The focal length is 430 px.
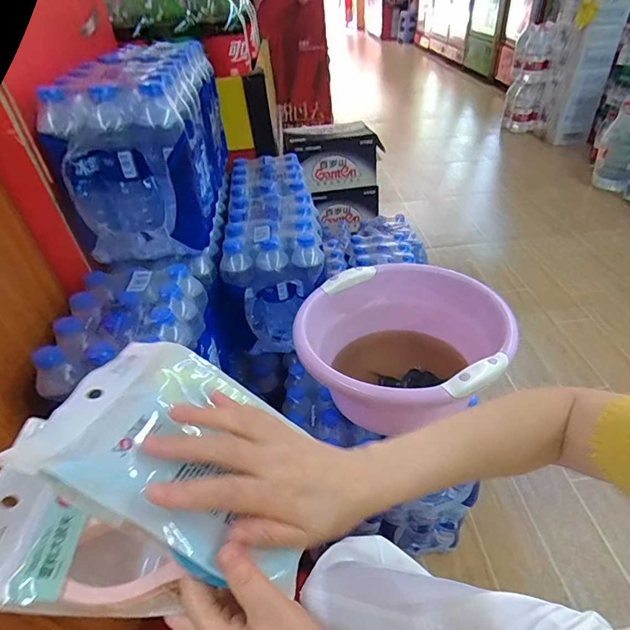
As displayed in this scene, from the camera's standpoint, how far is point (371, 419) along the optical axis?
25.84 inches

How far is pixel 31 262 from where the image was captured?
0.671 metres

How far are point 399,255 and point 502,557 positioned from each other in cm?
81.8

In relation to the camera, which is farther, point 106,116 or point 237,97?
point 237,97

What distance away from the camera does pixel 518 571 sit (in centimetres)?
89.1

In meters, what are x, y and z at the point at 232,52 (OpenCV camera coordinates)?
(-0.171, -0.555, 1.047)

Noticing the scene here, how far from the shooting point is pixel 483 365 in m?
0.569

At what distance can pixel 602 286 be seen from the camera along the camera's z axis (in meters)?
1.801

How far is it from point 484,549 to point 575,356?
2.834 ft

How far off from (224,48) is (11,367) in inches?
31.72

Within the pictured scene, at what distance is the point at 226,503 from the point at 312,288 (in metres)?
0.571

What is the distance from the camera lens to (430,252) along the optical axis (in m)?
2.154

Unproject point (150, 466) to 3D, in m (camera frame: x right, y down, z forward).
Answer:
(-0.102, 0.097, 0.265)

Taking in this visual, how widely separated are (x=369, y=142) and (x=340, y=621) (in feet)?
5.339

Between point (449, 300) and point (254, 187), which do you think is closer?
point (449, 300)

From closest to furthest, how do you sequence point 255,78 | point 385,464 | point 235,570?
1. point 235,570
2. point 385,464
3. point 255,78

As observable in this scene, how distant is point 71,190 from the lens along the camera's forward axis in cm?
66.0

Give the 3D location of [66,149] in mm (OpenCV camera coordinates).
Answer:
(-324, -209, 634)

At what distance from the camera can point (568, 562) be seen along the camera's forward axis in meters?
0.891

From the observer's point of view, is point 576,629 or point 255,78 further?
point 255,78

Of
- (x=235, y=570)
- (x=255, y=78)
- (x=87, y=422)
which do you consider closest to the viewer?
(x=235, y=570)

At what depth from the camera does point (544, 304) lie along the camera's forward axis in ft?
5.651

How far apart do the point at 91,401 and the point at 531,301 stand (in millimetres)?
1802
